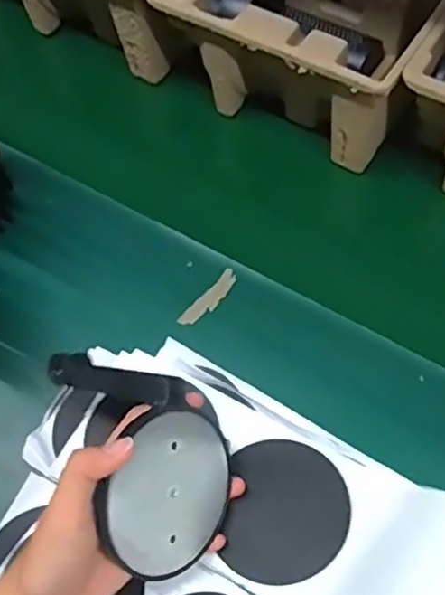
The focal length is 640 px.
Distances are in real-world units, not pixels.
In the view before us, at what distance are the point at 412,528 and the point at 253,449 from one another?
0.116 metres

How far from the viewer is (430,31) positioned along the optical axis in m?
0.525

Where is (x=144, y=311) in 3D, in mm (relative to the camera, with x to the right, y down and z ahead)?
(-63, 14, 528)

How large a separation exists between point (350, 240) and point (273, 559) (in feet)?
1.305

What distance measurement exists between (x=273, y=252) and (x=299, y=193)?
3.17 inches

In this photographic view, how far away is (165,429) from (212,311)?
0.602ft

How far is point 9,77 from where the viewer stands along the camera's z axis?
2.498ft

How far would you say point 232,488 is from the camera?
15.72 inches

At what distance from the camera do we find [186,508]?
0.369m

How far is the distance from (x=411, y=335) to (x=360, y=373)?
0.222 metres

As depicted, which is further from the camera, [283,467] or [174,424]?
[283,467]

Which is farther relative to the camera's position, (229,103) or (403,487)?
(229,103)

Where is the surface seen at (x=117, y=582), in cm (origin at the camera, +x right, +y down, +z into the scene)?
(-6.0, 16.4, 34.9)

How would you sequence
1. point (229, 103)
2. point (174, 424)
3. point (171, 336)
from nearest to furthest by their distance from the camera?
1. point (174, 424)
2. point (171, 336)
3. point (229, 103)

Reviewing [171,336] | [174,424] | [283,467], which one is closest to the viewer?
[174,424]

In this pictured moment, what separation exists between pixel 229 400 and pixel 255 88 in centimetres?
32.2

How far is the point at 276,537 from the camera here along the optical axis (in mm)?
397

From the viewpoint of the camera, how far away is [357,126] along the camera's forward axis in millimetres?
554

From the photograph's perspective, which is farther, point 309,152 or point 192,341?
point 309,152

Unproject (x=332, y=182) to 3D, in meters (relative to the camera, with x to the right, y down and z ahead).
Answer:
(0.112, -0.112, 0.665)

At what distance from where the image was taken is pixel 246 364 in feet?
1.733

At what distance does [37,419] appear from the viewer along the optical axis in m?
0.485

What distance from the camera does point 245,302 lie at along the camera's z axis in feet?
1.733
